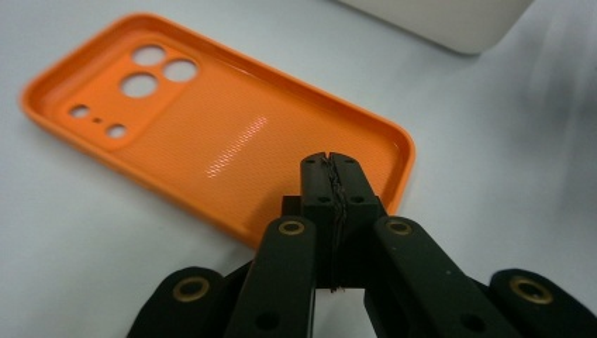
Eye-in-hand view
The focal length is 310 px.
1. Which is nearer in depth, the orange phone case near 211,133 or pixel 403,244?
pixel 403,244
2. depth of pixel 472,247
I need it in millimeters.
121 mm
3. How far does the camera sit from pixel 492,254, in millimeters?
120 mm
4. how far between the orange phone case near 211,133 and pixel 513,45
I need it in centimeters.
18.9 cm
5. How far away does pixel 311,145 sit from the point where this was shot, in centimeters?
13.6 cm
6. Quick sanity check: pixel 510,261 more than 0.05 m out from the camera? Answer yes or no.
yes
